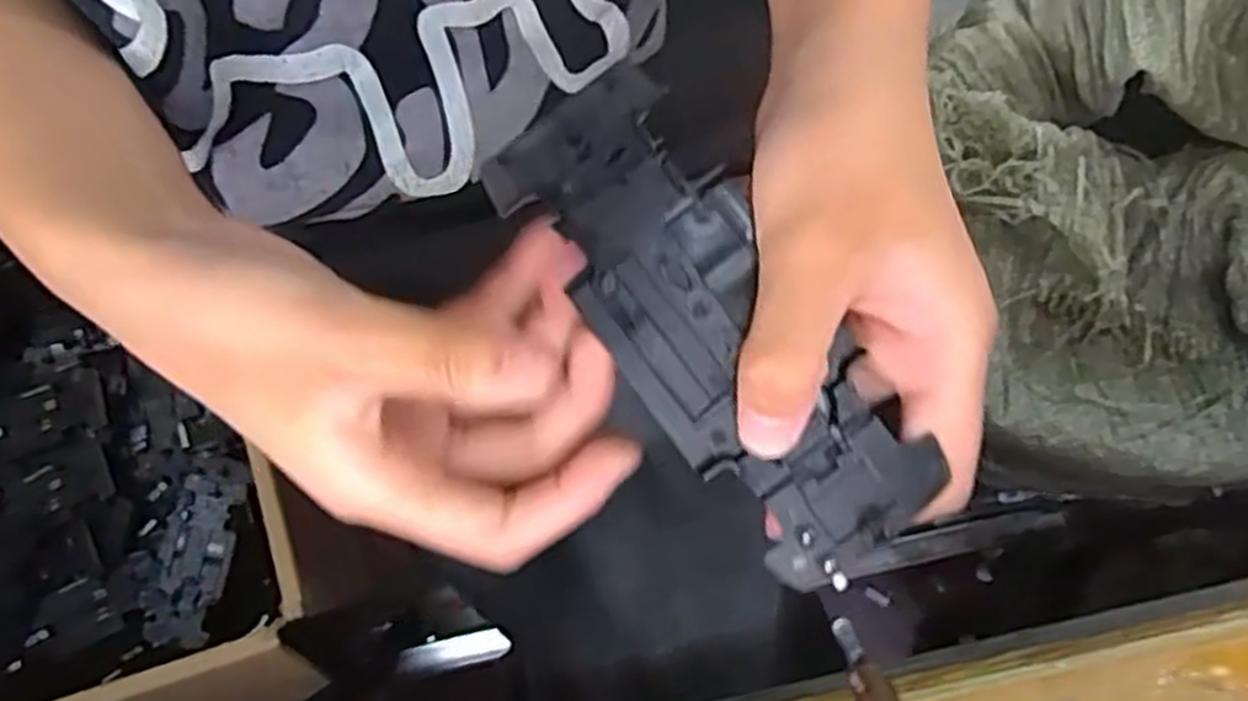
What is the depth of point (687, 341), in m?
0.203
